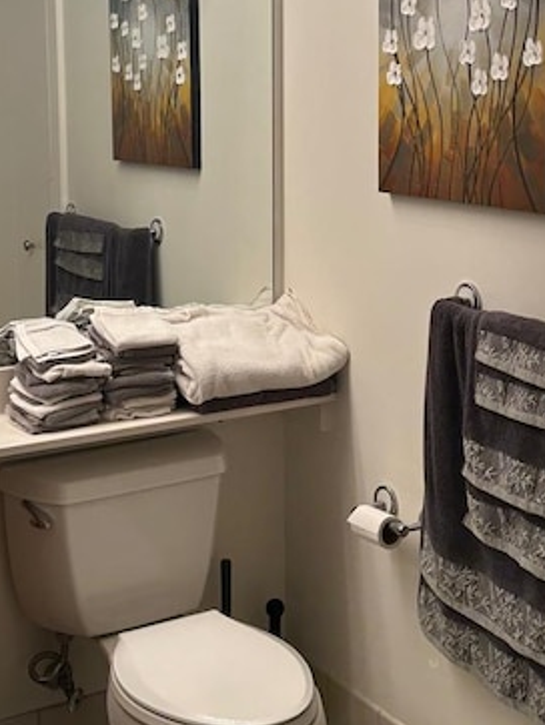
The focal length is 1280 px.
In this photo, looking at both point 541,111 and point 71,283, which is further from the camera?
point 71,283

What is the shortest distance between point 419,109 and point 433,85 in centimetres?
6

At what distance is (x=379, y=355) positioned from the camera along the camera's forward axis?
264 cm

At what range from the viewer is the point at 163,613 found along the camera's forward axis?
269cm

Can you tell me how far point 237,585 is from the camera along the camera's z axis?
3064 millimetres

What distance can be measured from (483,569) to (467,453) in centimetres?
21

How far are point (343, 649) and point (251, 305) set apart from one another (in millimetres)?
785

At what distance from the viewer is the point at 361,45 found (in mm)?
2536

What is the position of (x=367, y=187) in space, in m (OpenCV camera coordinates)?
(0.19, -0.36, 2.59)

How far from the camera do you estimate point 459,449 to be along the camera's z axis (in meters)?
2.33

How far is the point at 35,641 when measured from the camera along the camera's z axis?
2779mm

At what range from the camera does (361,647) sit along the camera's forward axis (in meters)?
2.86

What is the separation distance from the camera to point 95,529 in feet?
8.38

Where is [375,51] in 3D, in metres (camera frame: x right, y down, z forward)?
(0.20, -0.62, 2.49)

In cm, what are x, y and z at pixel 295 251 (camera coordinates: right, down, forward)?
(5, -25, 287)

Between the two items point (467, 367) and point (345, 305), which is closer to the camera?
point (467, 367)

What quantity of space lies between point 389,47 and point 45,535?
3.79ft

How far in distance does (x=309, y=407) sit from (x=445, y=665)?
2.02 feet

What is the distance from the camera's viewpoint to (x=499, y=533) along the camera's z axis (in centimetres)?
222

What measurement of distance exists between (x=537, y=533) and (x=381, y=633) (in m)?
0.73
